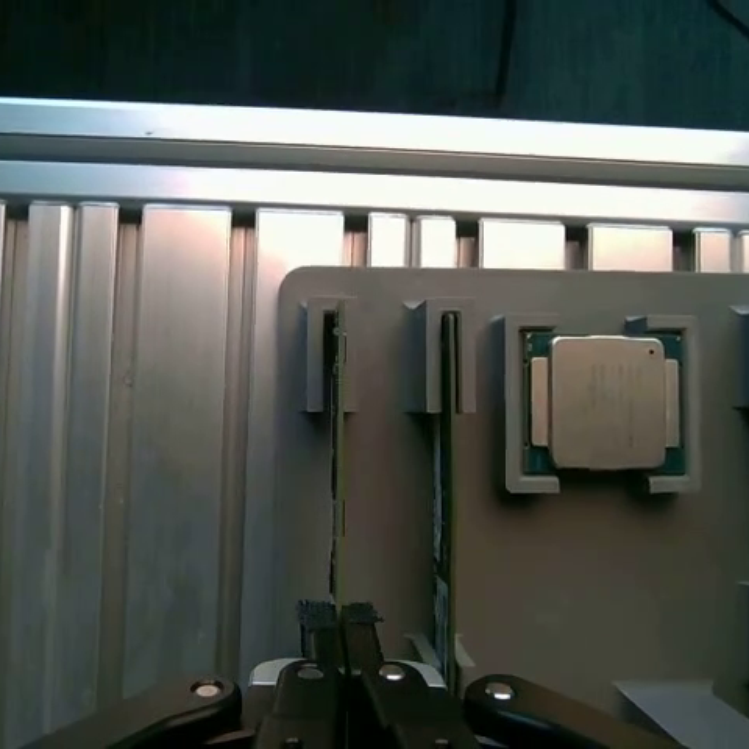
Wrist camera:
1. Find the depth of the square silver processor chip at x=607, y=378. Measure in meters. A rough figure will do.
About 0.20 m from the camera.
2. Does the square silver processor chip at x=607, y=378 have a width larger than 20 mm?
Yes
